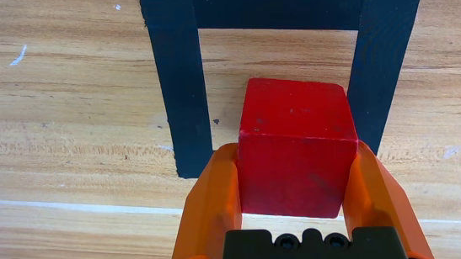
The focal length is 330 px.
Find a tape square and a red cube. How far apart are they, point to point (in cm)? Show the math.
Tape square: at (176, 74), depth ≈ 14.3 cm
Red cube: at (296, 145), depth ≈ 11.5 cm
Offset across the image ≈ 5.8 cm
Depth offset = 14.3 - 11.5 = 2.8 cm
Distance = √(offset across the image² + depth offset²) = √(5.8² + 2.8²) = 6.4 cm
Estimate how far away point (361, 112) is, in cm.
14.9
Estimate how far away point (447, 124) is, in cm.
15.1
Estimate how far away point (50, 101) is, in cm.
15.4
